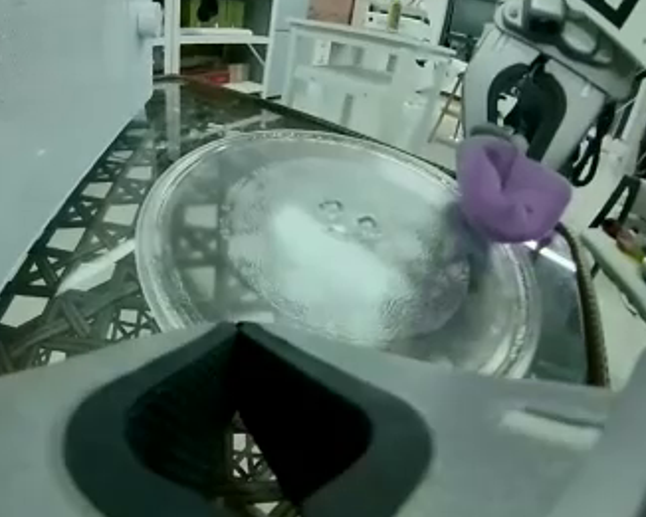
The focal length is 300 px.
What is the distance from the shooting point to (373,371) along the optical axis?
8.5cm

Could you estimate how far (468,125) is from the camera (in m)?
0.205

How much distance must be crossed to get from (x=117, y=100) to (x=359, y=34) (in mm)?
965

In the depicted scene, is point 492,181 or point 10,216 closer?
point 10,216

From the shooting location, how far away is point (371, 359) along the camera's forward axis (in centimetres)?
9.0

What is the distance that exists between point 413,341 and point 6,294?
222 millimetres

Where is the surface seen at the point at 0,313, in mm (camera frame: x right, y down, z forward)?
(-160, 41, 103)

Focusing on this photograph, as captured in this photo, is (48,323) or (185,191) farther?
(185,191)

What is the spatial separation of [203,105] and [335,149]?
203mm

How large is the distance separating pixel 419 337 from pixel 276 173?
6.15 inches

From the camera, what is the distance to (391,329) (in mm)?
170

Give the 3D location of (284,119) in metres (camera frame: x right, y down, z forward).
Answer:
(-0.042, -0.168, 0.338)

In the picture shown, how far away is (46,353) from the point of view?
10.5 centimetres

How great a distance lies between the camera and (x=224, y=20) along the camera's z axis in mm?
1706

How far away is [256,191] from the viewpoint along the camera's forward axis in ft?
0.724

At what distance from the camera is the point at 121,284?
141mm

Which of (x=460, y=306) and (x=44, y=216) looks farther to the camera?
(x=460, y=306)

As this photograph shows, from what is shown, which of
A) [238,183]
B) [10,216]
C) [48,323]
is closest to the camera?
[10,216]

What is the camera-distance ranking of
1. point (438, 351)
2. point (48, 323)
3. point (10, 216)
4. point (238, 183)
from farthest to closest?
point (238, 183)
point (438, 351)
point (48, 323)
point (10, 216)

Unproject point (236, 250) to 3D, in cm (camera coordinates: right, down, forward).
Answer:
(-5.3, -0.4, 18.3)

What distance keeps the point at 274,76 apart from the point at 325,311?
2578 mm

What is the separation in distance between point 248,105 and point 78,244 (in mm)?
288

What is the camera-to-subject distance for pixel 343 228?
0.214 m
